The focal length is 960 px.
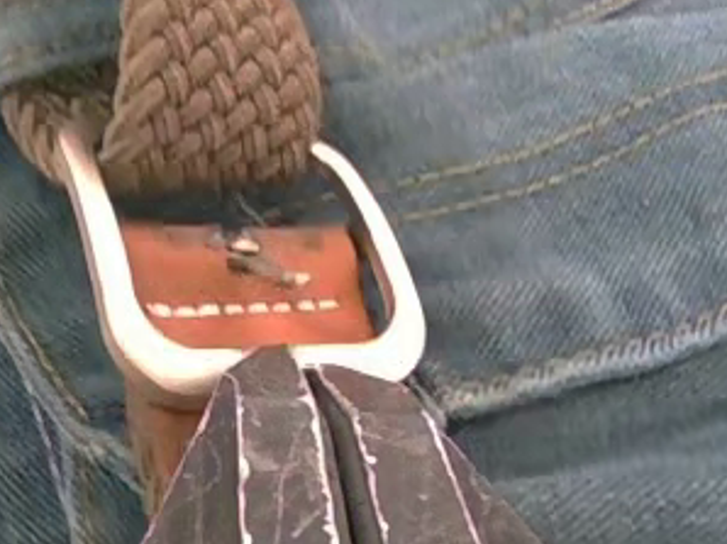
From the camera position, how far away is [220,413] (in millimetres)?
76

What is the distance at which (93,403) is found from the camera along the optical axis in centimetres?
12.6

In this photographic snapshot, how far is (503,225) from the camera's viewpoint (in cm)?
15.7

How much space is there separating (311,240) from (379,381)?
40 millimetres

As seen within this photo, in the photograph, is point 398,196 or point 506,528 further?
point 398,196

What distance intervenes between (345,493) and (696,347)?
9.3 centimetres

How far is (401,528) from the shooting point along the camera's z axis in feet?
0.22

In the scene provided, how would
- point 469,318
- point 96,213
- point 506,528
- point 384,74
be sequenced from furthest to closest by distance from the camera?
1. point 384,74
2. point 469,318
3. point 96,213
4. point 506,528

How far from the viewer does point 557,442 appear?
0.14 meters

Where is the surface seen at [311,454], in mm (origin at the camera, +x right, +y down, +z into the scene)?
(-4, 14, 72)

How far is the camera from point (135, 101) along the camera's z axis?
119 mm

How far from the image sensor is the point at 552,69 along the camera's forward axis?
0.586 feet

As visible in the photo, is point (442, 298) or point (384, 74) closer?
point (442, 298)

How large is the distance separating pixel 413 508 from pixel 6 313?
84 millimetres

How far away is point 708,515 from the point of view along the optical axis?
0.14 meters

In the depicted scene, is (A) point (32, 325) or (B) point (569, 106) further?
(B) point (569, 106)

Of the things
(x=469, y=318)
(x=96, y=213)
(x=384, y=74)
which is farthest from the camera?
(x=384, y=74)

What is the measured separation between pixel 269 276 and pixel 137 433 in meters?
0.03

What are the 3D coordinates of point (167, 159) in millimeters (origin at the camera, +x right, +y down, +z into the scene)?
(-25, -14, 121)

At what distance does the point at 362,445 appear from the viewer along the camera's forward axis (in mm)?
75

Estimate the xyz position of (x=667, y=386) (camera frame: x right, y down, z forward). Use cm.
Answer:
(4.4, 1.7, 14.8)

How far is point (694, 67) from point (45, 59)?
0.379ft
